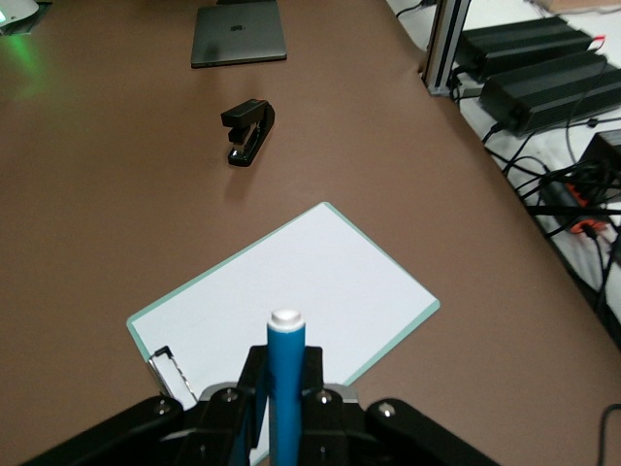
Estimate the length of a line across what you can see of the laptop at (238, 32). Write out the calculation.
Physical span ≈ 20.9 cm
Edge pixels: (194, 37), (281, 29)
Apparent span = √((281 − 194)² + (37 − 29)²) = 87 px
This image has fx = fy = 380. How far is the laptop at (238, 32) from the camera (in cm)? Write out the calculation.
Depth = focal length × physical span ÷ apparent span = 380 × 20.9 ÷ 87 = 91.3 cm
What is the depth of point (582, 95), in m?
0.633
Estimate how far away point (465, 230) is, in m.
0.520
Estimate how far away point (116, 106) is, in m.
0.732
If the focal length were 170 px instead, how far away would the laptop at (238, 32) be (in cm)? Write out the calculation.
Depth = focal length × physical span ÷ apparent span = 170 × 20.9 ÷ 87 = 40.8 cm
